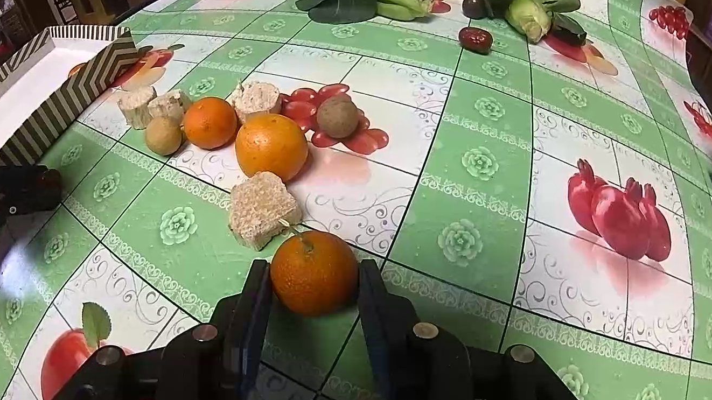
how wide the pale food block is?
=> Looks like 0.028 metres.
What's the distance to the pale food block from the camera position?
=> 0.133 metres.
